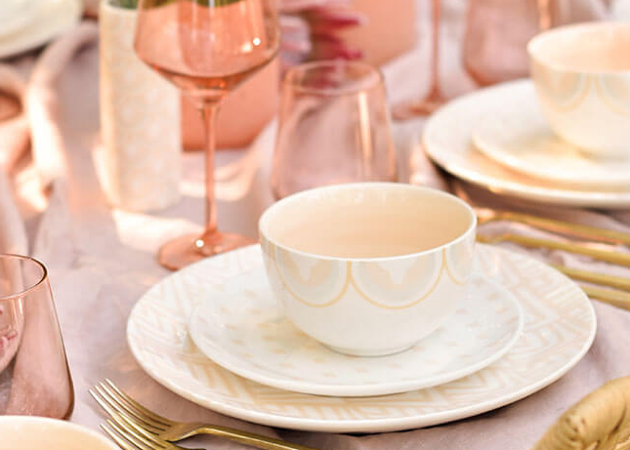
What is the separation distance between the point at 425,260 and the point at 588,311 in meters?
0.13

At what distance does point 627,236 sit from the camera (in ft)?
2.83

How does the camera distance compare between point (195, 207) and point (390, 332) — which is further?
point (195, 207)

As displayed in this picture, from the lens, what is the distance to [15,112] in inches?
43.8

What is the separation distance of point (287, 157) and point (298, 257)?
23 centimetres

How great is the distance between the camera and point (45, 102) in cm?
106

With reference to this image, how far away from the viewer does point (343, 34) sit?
1.19 metres

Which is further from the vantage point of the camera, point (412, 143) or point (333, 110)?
point (412, 143)

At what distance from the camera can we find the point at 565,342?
0.68 metres

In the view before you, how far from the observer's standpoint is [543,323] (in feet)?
2.32

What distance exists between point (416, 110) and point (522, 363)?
51 cm

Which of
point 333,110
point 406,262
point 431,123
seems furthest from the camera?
point 431,123

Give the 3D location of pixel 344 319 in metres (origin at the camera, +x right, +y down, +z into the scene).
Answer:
(0.02, 0.05, 0.64)

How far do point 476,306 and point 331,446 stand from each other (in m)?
0.14

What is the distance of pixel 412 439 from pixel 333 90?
29cm

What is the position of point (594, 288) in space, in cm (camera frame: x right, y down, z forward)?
(18, 4, 79)

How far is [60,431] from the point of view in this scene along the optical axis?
47 cm

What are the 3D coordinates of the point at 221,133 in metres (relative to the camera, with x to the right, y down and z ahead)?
(-0.08, -0.08, 1.06)

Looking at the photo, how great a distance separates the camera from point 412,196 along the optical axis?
28.3 inches

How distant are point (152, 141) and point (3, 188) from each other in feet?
0.39

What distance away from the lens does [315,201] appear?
720 mm

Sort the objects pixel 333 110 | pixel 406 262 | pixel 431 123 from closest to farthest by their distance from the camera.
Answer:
pixel 406 262 < pixel 333 110 < pixel 431 123

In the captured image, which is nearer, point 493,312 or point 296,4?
point 493,312
